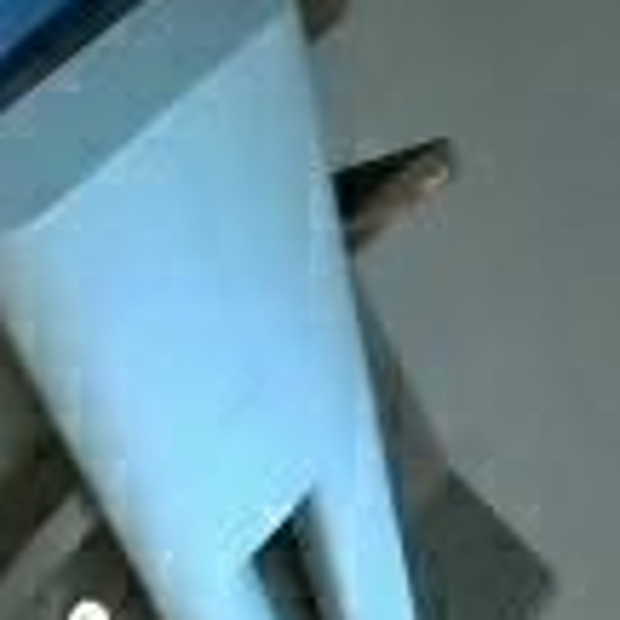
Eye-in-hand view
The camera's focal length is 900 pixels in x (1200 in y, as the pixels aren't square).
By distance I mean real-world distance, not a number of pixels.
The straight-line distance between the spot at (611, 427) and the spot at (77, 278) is 22.2 centimetres.
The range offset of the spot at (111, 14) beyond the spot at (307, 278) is 7.6 centimetres.
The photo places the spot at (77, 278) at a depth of 12.5 centimetres.
